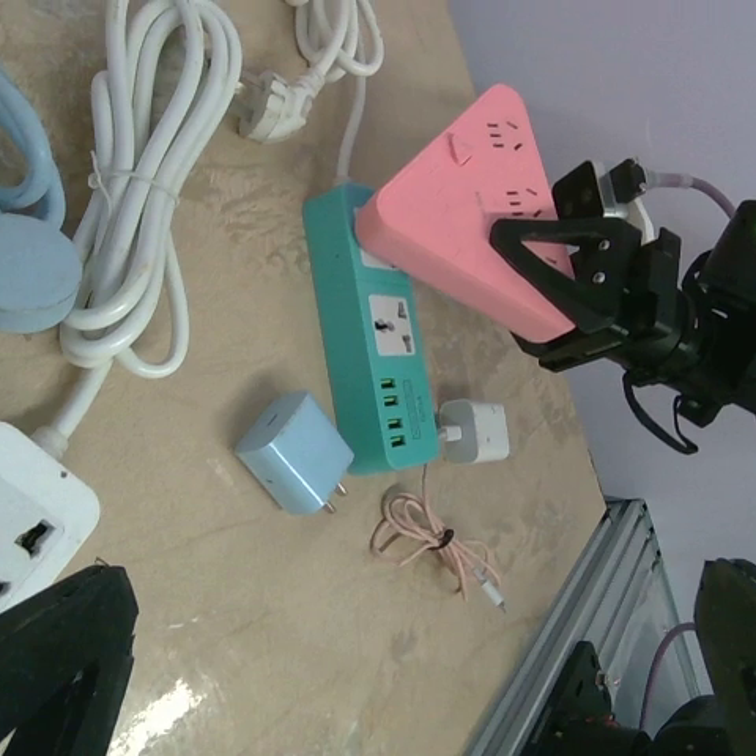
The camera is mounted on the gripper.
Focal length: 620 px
Input: Which is the closer of the white adapter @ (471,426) and the teal power strip to the gripper's fingertips?
1. the teal power strip
2. the white adapter
Output: 1
Input: Does the pale-blue rectangular plastic plug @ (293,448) appear to the left or to the right of the white adapter in the frame?
1. right
2. left
Output: 2
Input: Would 11 centimetres of travel straight ahead put the fingertips further forward than the pale-blue rectangular plastic plug?
1. No
2. Yes
Output: 1
